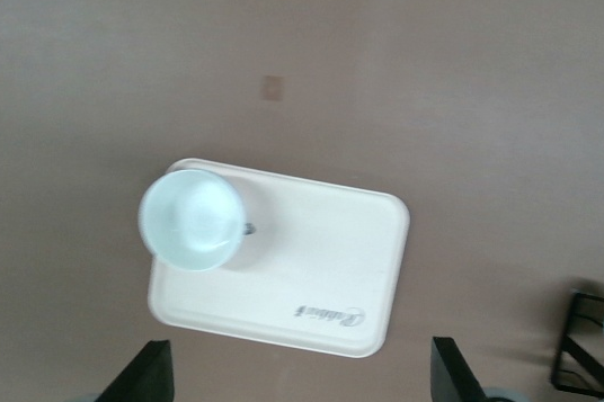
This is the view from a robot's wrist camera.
The light blue cup located at [191, 215] has a width of one hundred twenty-two millimetres.
